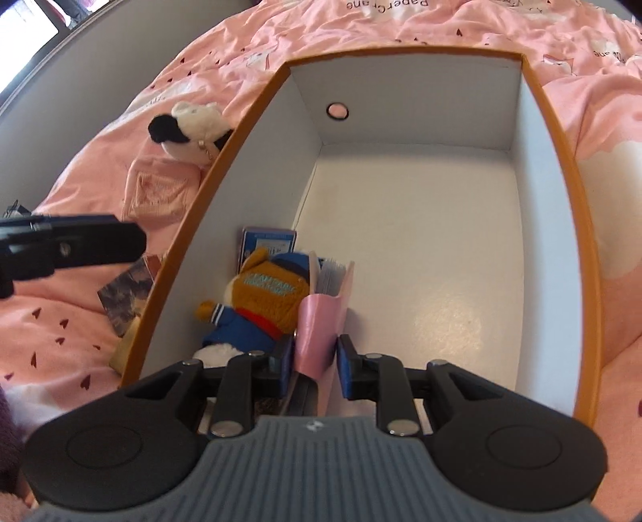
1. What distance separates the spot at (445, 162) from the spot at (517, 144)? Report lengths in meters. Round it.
0.08 m
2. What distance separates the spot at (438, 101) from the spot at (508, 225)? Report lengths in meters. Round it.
0.13 m
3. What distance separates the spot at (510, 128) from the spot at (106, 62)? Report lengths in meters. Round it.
1.66 m
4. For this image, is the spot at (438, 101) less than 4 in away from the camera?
no
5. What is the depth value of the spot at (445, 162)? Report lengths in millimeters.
267 mm
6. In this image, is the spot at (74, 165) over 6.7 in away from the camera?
yes
